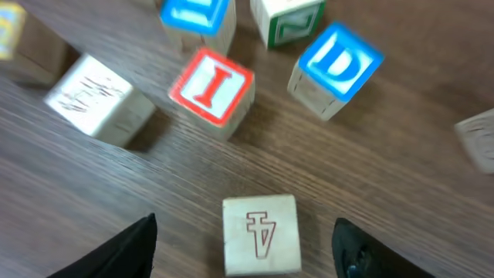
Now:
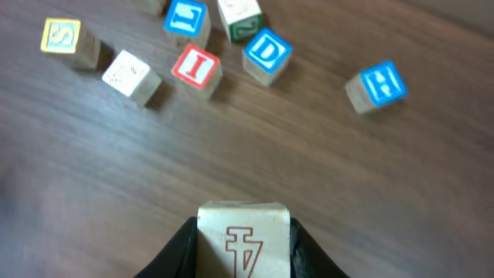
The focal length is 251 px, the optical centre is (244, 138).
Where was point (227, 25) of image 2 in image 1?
[266, 18]
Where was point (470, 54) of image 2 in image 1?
out of view
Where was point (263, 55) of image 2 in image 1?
[332, 70]
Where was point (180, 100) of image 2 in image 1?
[182, 138]
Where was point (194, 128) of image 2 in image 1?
[204, 187]
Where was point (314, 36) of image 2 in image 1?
[399, 43]
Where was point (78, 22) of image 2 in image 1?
[21, 9]
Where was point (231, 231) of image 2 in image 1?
moved
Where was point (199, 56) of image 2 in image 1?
[218, 68]
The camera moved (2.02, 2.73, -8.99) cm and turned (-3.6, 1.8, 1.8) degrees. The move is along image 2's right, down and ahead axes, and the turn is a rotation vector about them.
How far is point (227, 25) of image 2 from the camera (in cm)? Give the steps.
In image 1: (266, 18)
Lens distortion: small
Without the rotation = (266, 18) rotated by (3.6, -1.8, -1.8) degrees = (255, -2)
Parallax in x = 255 − 227 = 28 px
Pixels from centre = 255 − 244 = 11 px
Depth = (focal length × move right − pixels from centre × move ahead) / parallax = (251 × 2.02 − 11 × (-8.99)) / 28 = (507.02 − (-98.89)) / 28 = 605.91 / 28 = 21.6 cm
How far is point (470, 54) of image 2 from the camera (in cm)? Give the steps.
In image 1: out of view, so can't triangulate
Depth by eye ≈ 23.8 cm
